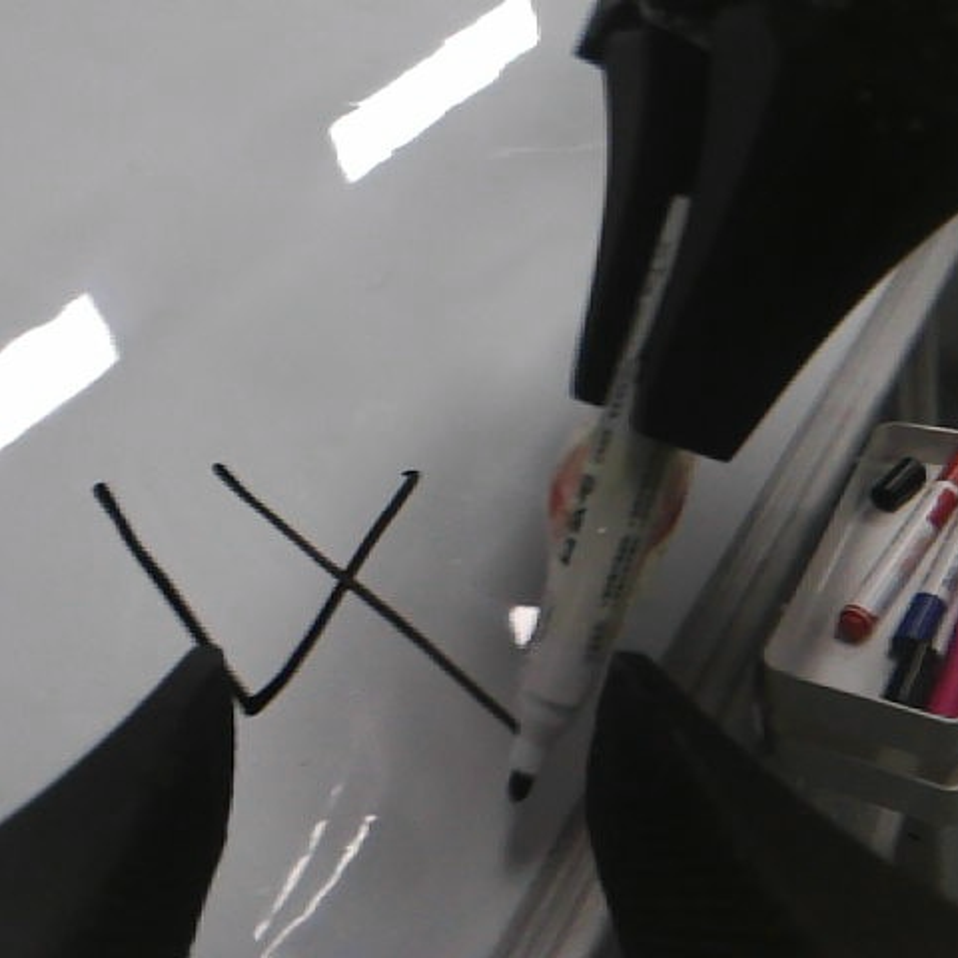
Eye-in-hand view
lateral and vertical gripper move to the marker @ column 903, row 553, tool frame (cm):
25 right, 15 down
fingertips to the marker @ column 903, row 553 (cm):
45
